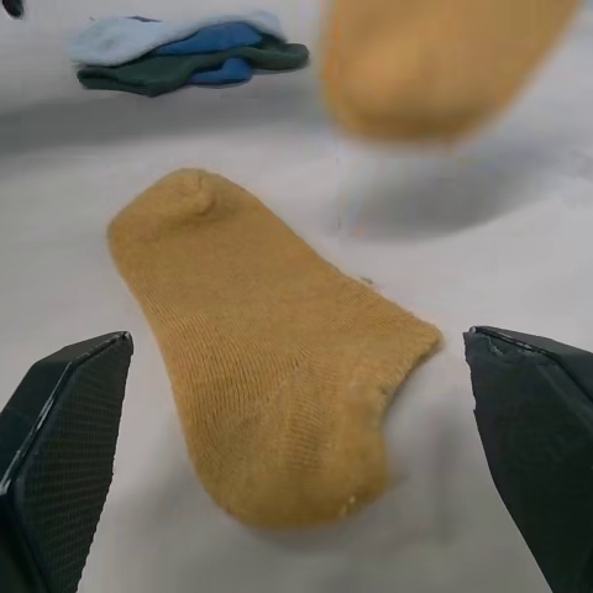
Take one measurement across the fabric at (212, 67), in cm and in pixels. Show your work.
Actual span ≈ 17.7 cm
Edge pixels: (85, 86), (308, 54)
Span in the image = √((308 - 85)² + (86 - 54)²) = 225 px
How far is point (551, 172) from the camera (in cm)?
26.3
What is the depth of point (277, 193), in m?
0.247
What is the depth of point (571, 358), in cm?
7.4
